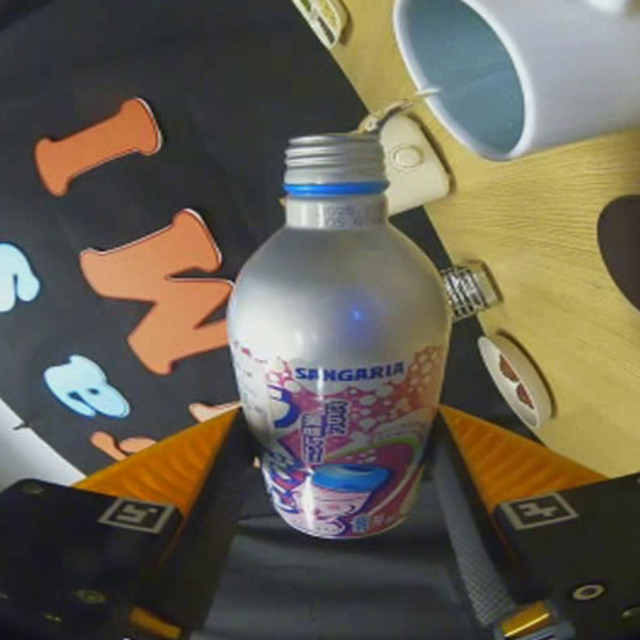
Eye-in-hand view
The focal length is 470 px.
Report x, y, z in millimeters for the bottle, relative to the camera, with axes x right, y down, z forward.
(6, 14, 103)
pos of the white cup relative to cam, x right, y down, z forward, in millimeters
(58, -62, 79)
